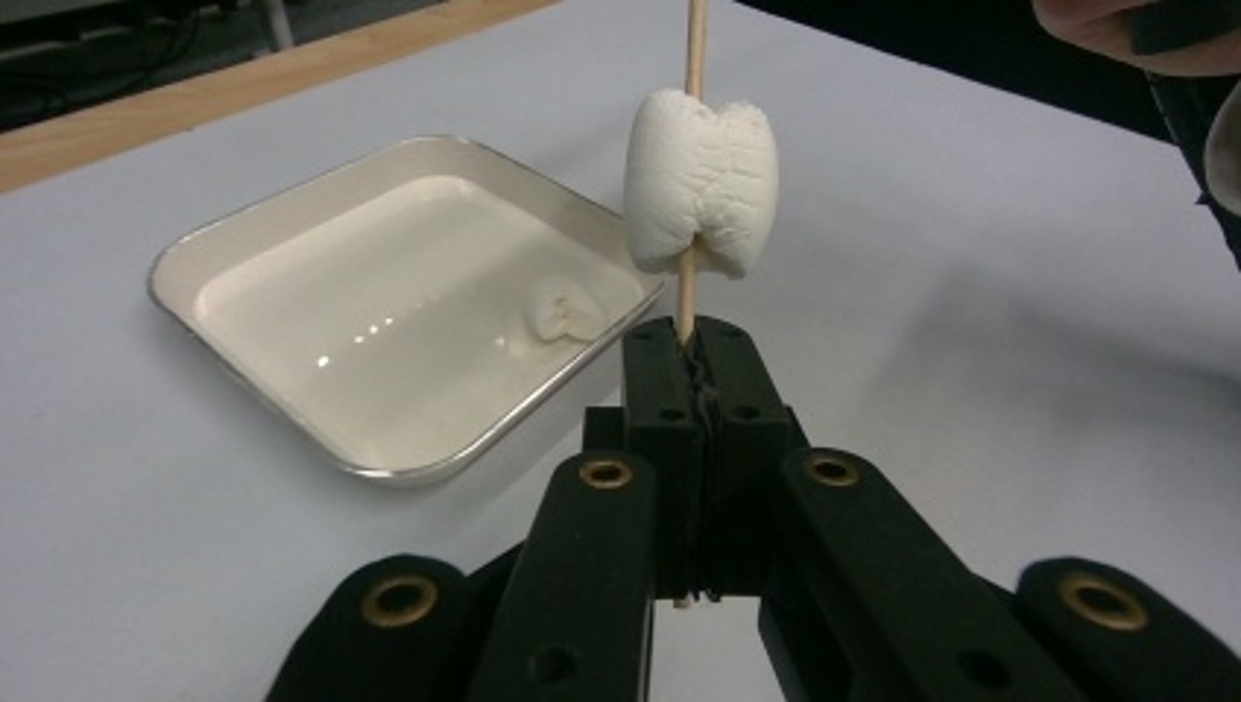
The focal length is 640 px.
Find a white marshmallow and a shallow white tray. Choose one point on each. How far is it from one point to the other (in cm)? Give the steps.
White marshmallow: pixel (563, 308), depth ≈ 25.2 cm
Shallow white tray: pixel (355, 291), depth ≈ 25.1 cm
Difference in the image plane ≈ 8.2 cm
Depth difference = 25.2 - 25.1 = 0.1 cm
Total distance = sqrt(difference in the image plane^2 + depth difference^2) = sqrt(8.2^2 + 0.1^2) = 8.2 cm
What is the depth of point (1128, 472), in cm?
22.5
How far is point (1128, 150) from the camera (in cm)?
39.9
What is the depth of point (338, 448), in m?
0.20
